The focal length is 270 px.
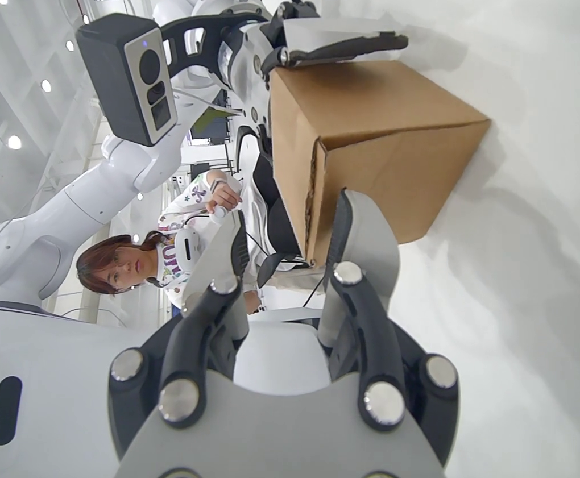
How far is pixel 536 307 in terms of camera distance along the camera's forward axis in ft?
0.358

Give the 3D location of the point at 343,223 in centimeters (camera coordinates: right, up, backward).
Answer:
(2.1, 0.7, -10.4)

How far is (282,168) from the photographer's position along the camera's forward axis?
16.1 cm

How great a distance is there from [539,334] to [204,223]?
937 mm

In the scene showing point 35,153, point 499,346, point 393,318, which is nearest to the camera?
point 499,346

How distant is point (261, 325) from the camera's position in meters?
0.503

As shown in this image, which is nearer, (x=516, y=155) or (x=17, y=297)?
(x=516, y=155)

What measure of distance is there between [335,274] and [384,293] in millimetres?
22

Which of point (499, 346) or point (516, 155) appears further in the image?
point (499, 346)

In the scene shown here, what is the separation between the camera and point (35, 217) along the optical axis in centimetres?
41.4

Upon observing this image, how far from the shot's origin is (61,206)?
0.421m

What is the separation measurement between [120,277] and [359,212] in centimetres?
97.6

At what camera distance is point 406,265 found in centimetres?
20.1

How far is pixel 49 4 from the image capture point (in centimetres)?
393.5

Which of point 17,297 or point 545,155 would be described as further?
point 17,297

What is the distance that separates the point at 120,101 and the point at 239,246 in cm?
11.2

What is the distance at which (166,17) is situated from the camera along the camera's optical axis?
223 millimetres

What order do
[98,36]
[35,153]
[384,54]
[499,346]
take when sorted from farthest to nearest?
1. [35,153]
2. [384,54]
3. [499,346]
4. [98,36]

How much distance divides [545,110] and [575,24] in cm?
2.8

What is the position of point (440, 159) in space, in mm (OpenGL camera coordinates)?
(70, 37, -119)

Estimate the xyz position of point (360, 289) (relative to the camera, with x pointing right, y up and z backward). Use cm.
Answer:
(2.1, -1.5, -8.1)

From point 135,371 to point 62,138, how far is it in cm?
631.9

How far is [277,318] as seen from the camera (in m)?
0.570
